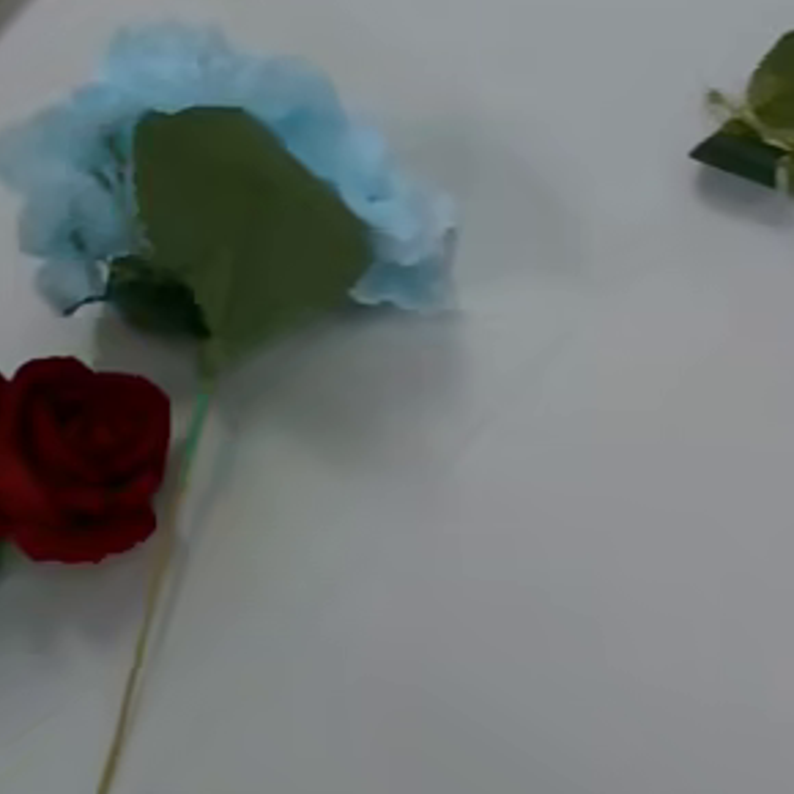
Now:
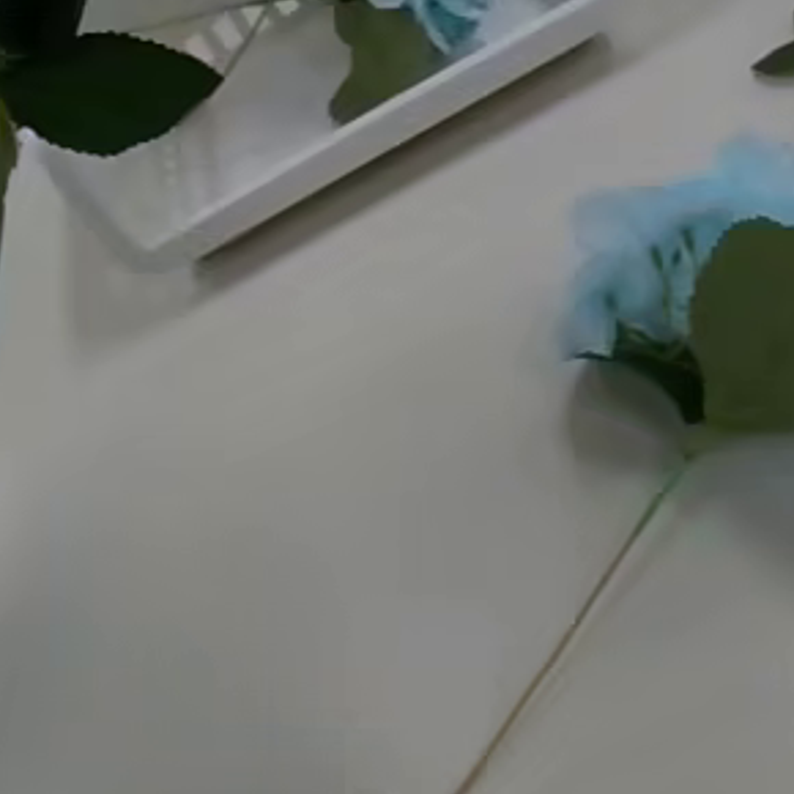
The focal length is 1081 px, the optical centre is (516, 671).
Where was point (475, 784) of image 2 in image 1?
[116, 770]
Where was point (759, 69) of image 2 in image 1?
out of view
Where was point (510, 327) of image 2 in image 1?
[17, 293]
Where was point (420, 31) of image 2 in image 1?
out of view
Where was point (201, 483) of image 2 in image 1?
out of view
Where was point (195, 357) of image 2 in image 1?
out of view
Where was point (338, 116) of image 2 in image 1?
out of view
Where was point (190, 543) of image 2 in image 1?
out of view
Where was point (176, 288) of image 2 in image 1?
out of view
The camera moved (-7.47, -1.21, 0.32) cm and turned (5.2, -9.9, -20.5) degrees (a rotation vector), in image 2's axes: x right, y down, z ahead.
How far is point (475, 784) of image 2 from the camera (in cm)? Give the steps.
Match in image 1: (116, 770)
Lens distortion: small
With the camera's turn undone = (116, 770) rotated by (-5.2, 9.9, 20.5) degrees = (286, 752)
Parallax in x = 286 − 475 = -189 px
Pixels from centre = 286 − 516 = -230 px
Depth = (focal length × move right − pixels from centre × move ahead) ÷ parallax = (1081 × (-7.47) − (-230) × 0.32) ÷ (-189) = (-8075.07 − (-73.6)) ÷ (-189) = -8001.47 ÷ (-189) = 42.3 cm
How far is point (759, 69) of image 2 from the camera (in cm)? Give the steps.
Match in image 1: out of view, so can't triangulate
Depth by eye ≈ 58.4 cm
